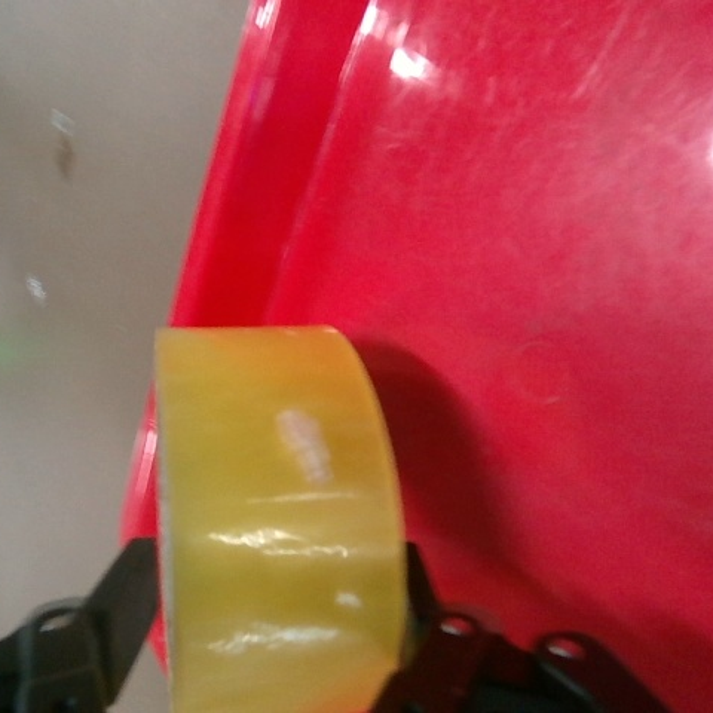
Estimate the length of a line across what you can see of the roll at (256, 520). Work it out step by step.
True size ~ 4.9 cm
Edges: (161, 523), (403, 517)
Size in the image = sqrt((403 - 161)**2 + (523 - 517)**2) = 242 px
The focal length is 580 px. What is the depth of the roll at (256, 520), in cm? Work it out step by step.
Depth = focal length * true size / size in the image = 580 * 4.9 / 242 = 11.7 cm
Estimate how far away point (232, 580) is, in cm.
11.1
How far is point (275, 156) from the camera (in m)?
0.202
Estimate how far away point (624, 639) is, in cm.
13.7
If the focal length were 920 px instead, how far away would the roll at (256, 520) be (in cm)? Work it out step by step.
Depth = focal length * true size / size in the image = 920 * 4.9 / 242 = 18.6 cm
